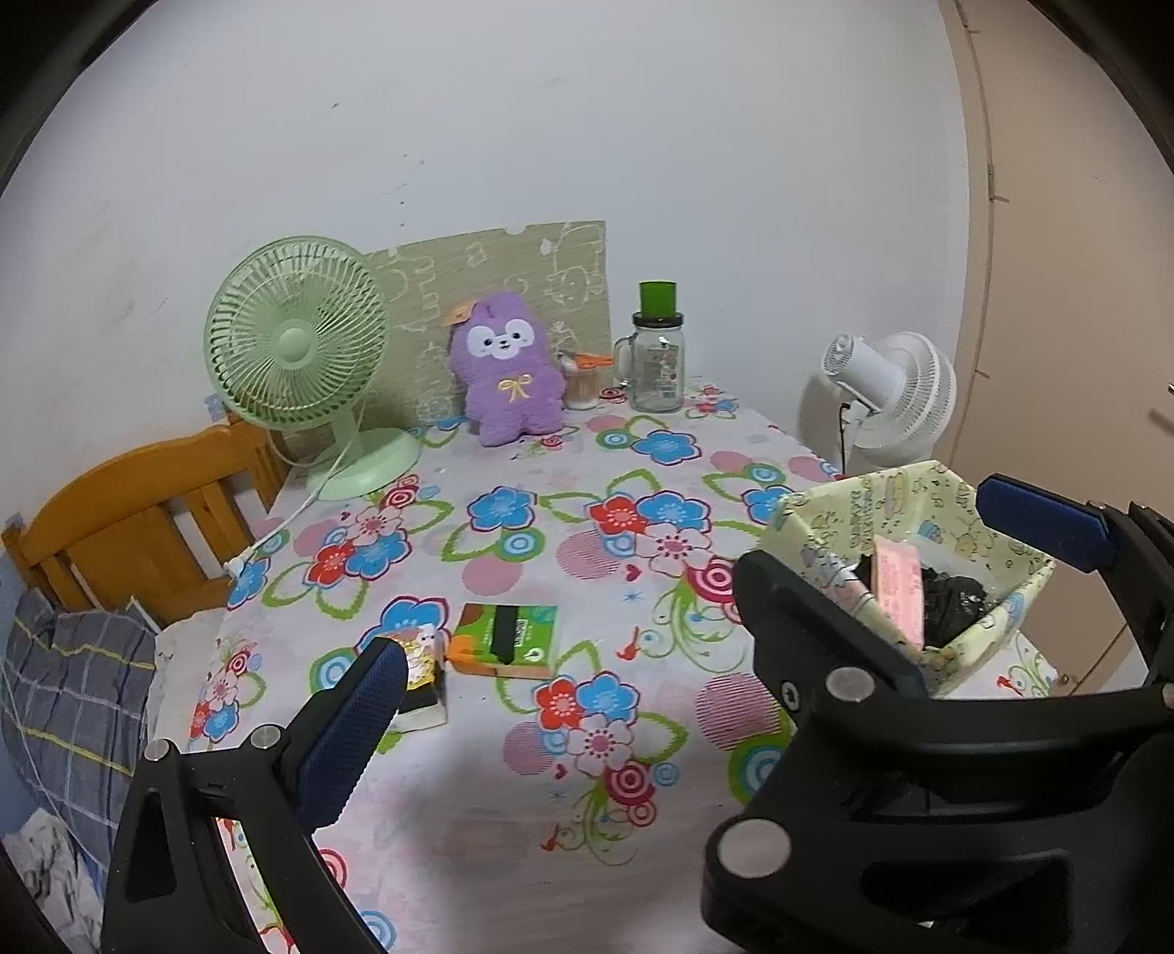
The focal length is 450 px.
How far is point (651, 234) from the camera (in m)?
0.632
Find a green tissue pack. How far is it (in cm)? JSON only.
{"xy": [507, 639], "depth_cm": 30.0}
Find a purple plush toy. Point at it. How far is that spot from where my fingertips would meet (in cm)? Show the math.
Where the fingertips would meet: at (590, 631), depth: about 13.1 cm
Purple plush toy: at (511, 382), depth: about 57.0 cm
Forward = object depth - fingertip depth = 57.0 - 13.1 = 43.9 cm
Right of the fingertips: about -10.6 cm
Down from the fingertips: about -20.6 cm
Straight-line distance = sqrt(forward^2 + right^2 + down^2) = sqrt(43.9^2 + (-10.6)^2 + (-20.6)^2) = 49.6 cm
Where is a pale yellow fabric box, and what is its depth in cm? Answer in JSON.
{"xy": [830, 514], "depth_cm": 30.0}
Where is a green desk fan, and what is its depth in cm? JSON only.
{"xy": [298, 346], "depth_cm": 36.2}
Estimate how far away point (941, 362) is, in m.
0.630
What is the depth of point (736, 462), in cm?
52.2
